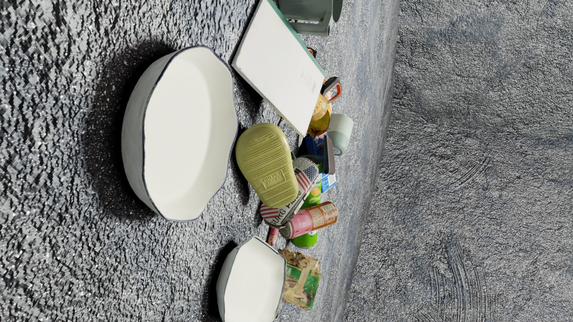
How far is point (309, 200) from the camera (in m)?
1.017
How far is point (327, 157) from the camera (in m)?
1.095
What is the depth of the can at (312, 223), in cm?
97.9
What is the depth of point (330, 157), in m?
1.036
